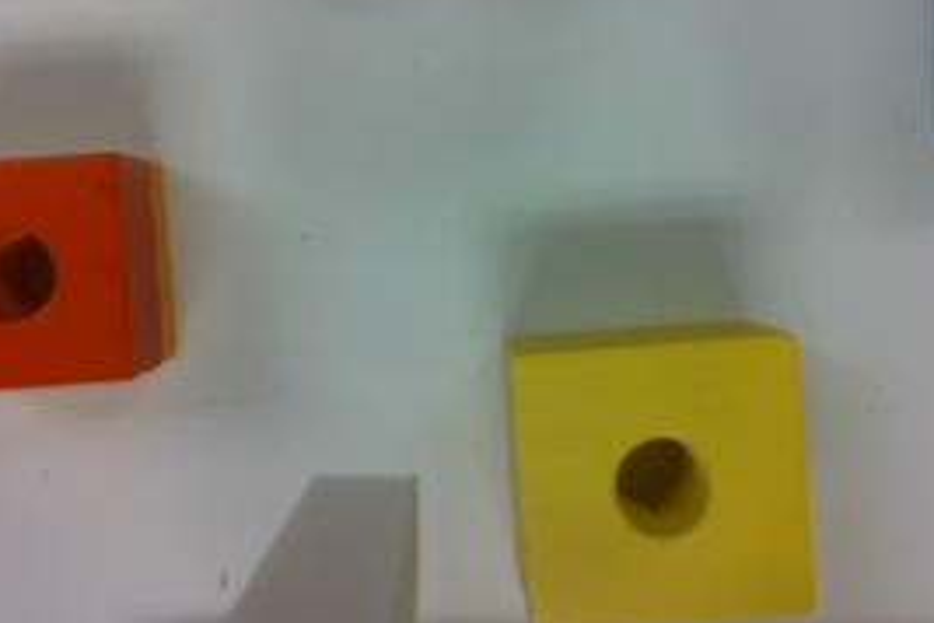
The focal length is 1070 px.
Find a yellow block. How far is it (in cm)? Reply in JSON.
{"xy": [662, 477], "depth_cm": 20.5}
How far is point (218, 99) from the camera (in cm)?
21.5
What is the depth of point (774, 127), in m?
0.22
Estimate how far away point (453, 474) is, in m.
0.22
